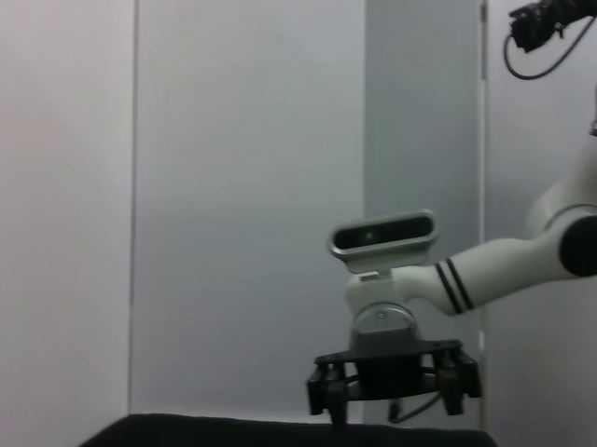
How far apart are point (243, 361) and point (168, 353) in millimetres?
124

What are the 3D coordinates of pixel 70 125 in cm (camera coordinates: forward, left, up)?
(78.3, 30.3, 13.8)

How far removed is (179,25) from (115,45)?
0.109 metres

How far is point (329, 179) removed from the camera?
895 mm

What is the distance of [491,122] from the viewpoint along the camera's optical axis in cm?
125.7

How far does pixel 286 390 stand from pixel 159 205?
0.360 m

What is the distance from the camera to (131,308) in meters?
0.923

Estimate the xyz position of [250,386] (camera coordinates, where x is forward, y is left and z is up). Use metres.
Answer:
(0.907, 0.067, -0.256)

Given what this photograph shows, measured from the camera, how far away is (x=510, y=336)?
106.5cm

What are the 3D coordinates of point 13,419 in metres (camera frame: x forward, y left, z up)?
(0.674, 0.327, -0.228)

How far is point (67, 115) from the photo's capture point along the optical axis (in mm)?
776

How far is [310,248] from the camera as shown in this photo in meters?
0.897

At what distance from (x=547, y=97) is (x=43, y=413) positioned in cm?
105.2

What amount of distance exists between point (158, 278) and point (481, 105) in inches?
30.43

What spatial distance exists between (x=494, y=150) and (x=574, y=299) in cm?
40.7

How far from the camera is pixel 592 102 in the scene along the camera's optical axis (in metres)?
1.083

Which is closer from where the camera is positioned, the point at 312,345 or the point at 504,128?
the point at 312,345

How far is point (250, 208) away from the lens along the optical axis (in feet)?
2.977

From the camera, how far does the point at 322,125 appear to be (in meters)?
0.896
